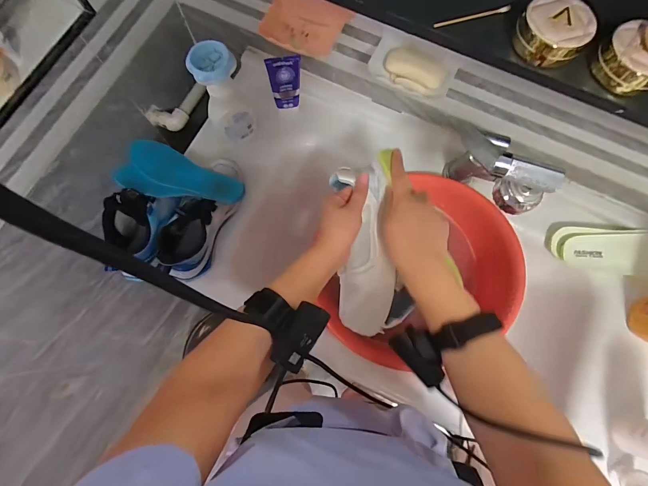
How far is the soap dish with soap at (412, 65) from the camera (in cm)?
49.4
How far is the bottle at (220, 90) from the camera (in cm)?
55.9
